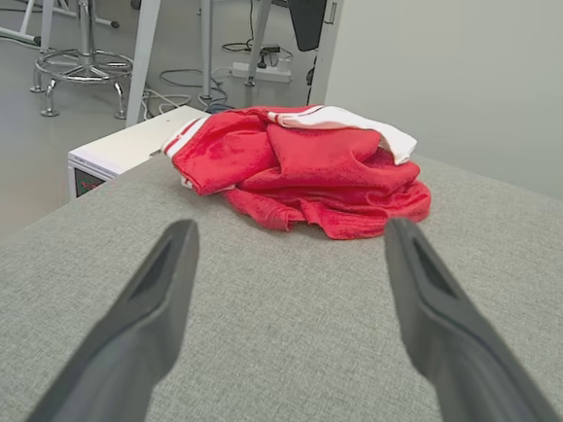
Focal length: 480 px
Along the camera's viewing axis, the garment at (312, 176) is 0.35 m out.
Along the camera's viewing axis, point (86, 210) is 0.38 m out.
Along the camera's viewing axis, point (185, 13) is 2.56 m out.
Along the camera's viewing axis, point (551, 40) is 0.63 m out.
Along the camera's viewing axis, point (396, 163) is 0.40 m out.
